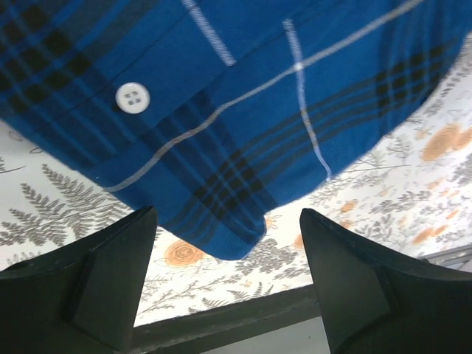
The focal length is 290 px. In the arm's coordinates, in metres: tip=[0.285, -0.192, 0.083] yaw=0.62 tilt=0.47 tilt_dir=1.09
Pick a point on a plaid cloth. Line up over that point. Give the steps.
Plaid cloth: pixel (363, 69)
Where the gripper would land: (189, 151)
Error right in the picture ≈ 0.116 m
Error up in the picture ≈ 0.046 m
Picture right, in the arm's axes = (cos(yaw), sin(yaw)) = (cos(0.62), sin(0.62)) = (0.814, 0.581)
Picture up, in the arm's axes = (-sin(yaw), cos(yaw)) = (-0.581, 0.814)
Move = error right × picture right + error up × picture up = 0.116 × (0.814, 0.581) + 0.046 × (-0.581, 0.814) = (0.068, 0.105) m
Target = tip + move = (0.285, -0.192) + (0.068, 0.105) = (0.353, -0.087) m
Length of the move = √(0.068² + 0.105²) = 0.125 m
Already lined up (within 0.02 m)? 0.125 ≥ 0.02, so no
